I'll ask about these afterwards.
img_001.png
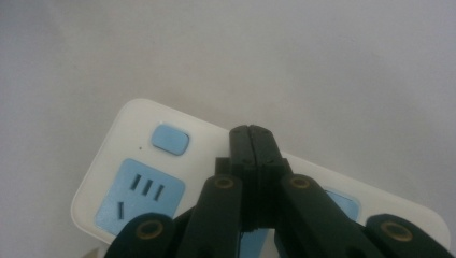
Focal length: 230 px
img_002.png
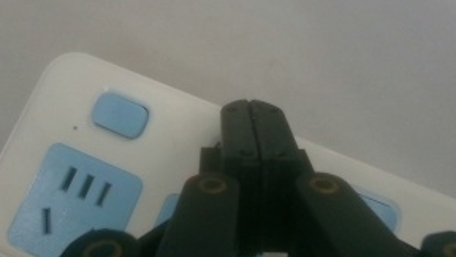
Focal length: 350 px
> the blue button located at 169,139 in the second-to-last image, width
0.5 in
